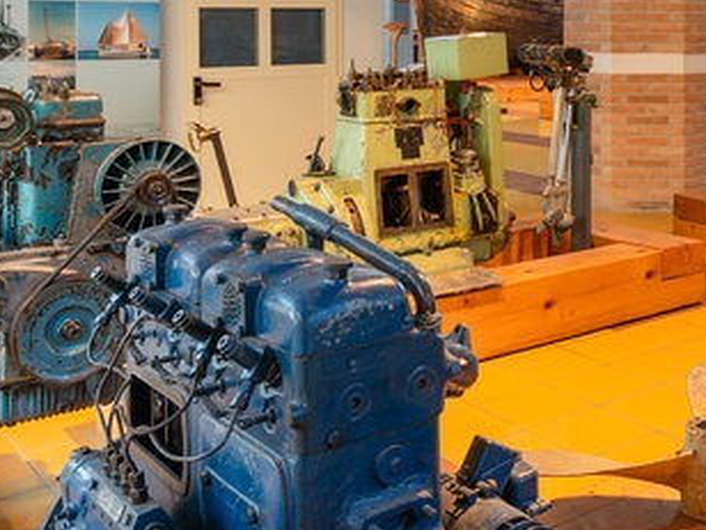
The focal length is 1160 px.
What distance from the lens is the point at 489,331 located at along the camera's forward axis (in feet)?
16.3

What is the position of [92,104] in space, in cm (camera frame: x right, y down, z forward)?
(-76, -50, 388)

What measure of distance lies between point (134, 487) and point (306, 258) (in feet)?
1.96

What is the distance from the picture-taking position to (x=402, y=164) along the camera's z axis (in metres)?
5.48

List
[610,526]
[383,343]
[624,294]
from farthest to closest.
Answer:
[624,294] > [610,526] > [383,343]

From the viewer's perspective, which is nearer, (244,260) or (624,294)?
(244,260)

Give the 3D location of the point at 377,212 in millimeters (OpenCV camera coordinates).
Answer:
(128, -243, 5437)

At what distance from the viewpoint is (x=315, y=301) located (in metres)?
1.83

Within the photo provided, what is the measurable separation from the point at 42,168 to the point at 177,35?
3311 millimetres

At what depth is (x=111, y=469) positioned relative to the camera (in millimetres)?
2379

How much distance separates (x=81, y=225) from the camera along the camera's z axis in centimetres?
376

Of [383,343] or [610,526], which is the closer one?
[383,343]

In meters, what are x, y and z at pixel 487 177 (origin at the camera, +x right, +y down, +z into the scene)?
(0.65, -0.42, 5.69)

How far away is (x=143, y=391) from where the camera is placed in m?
2.47

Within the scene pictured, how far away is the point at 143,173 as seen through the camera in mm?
3221

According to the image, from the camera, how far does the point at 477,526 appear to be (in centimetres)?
196

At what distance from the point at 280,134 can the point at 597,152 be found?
7.33ft

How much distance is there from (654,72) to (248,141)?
273 centimetres

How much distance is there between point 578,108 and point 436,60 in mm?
736

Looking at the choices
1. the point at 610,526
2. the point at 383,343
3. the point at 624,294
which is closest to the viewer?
the point at 383,343

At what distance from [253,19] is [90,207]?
362cm

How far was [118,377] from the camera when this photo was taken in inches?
118
